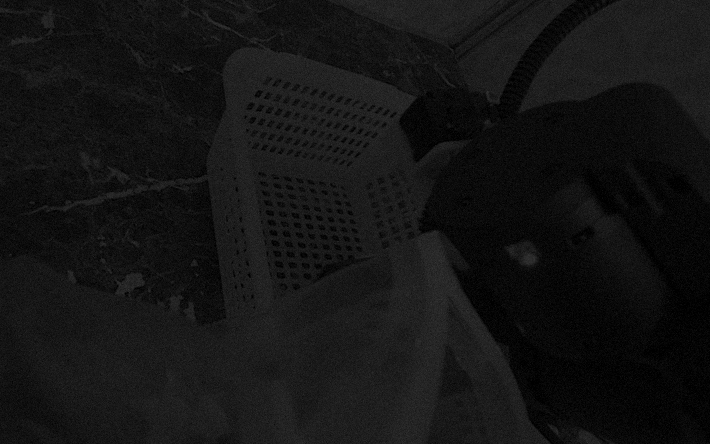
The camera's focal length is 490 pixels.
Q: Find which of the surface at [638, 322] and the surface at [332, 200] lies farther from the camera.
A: surface at [332, 200]
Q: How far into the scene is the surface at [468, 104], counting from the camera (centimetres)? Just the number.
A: 28.0
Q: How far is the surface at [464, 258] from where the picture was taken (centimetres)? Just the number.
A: 18.5
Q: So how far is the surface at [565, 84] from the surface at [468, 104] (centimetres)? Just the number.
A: 64.8
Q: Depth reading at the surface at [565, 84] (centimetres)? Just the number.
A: 86.2
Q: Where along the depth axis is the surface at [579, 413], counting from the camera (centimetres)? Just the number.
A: 21.7
